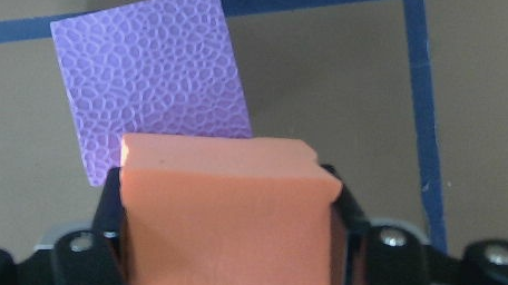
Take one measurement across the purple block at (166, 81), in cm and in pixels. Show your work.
Real span ≈ 5.9 cm
Edge pixels: (70, 105), (236, 64)
Span in the image = √((236 − 70)² + (105 − 64)²) = 171 px
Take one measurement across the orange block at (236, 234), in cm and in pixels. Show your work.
Real span ≈ 5.0 cm
Edge pixels: (127, 234), (330, 234)
Span in the image = 330 − 127 = 203 px
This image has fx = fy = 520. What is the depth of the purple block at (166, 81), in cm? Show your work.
Distance from the camera = focal length × real span / span in the image = 520 × 5.9 / 171 = 17.9 cm
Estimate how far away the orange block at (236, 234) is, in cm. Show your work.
Distance from the camera = focal length × real span / span in the image = 520 × 5.0 / 203 = 12.8 cm
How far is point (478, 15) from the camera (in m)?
0.24
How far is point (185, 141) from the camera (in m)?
0.16
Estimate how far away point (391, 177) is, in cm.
24.5
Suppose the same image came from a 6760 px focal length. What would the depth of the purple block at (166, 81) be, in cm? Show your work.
Distance from the camera = focal length × real span / span in the image = 6760 × 5.9 / 171 = 233.2 cm
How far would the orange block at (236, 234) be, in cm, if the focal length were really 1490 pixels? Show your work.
Distance from the camera = focal length × real span / span in the image = 1490 × 5.0 / 203 = 36.7 cm
